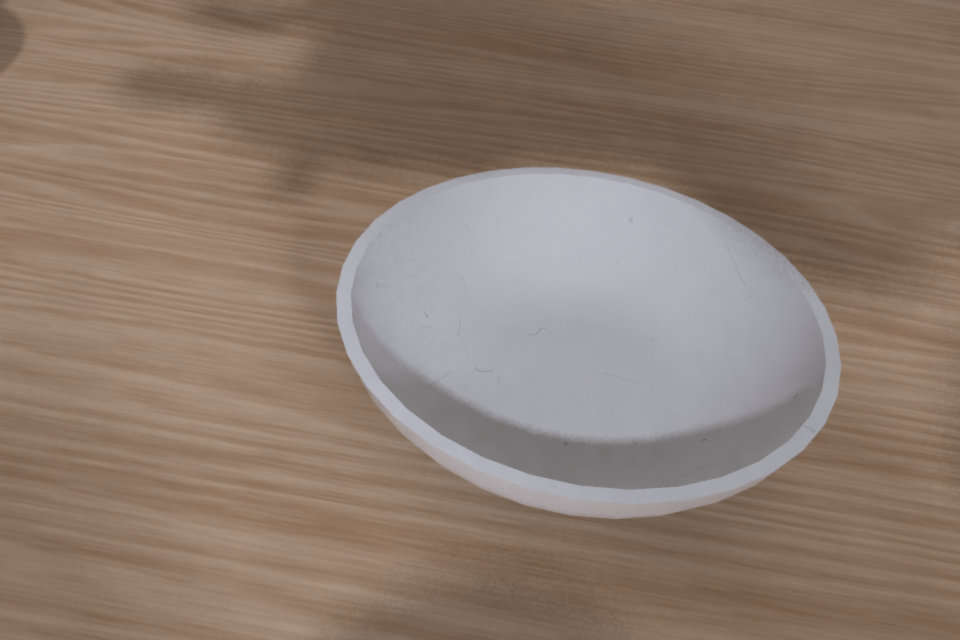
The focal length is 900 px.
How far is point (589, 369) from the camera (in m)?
0.209
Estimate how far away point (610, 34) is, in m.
0.364
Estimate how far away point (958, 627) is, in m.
0.171
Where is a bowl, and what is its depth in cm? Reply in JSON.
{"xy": [587, 341], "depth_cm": 21.7}
